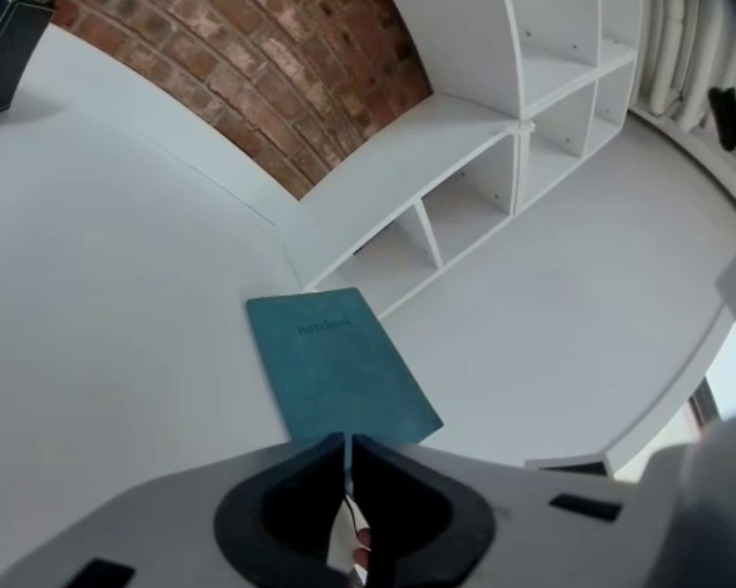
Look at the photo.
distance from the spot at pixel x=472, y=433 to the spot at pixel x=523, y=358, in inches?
About 12.5 in, straight-line.
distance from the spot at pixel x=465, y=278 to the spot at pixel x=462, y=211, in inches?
About 13.7 in, straight-line.
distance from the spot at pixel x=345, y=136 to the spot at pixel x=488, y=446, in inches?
About 40.8 in, straight-line.
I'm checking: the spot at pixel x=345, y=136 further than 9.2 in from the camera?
yes
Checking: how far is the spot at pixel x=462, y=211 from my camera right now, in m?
I'd say 0.613 m.
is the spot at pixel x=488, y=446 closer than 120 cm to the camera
yes
